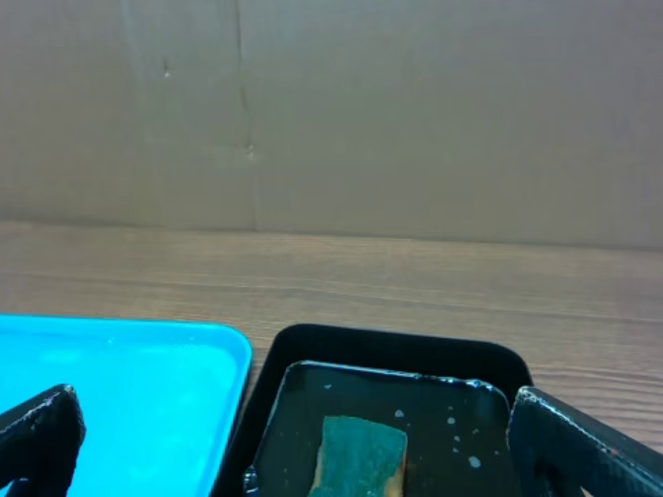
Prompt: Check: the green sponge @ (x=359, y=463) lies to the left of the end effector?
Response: nope

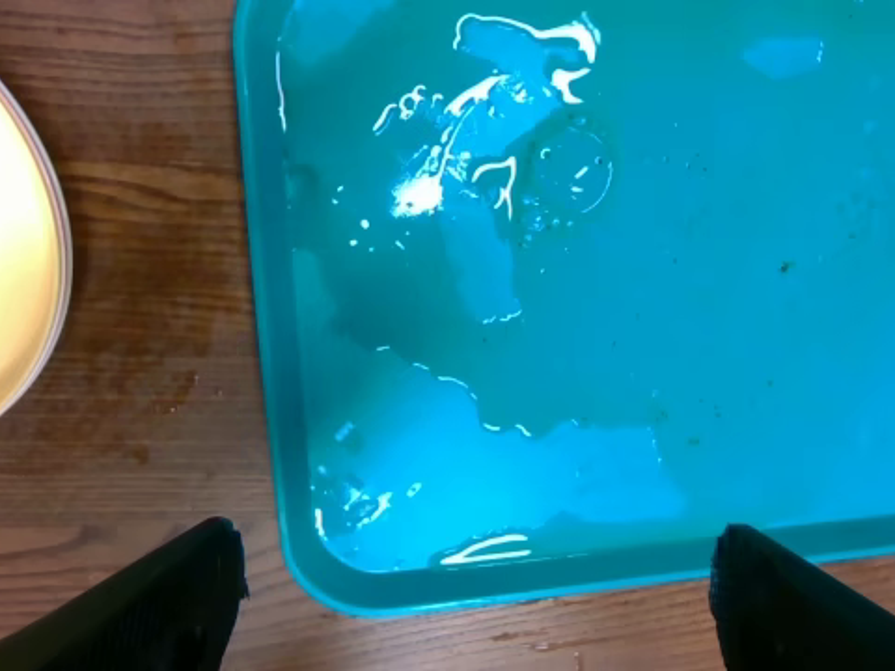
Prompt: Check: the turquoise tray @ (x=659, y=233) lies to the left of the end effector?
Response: nope

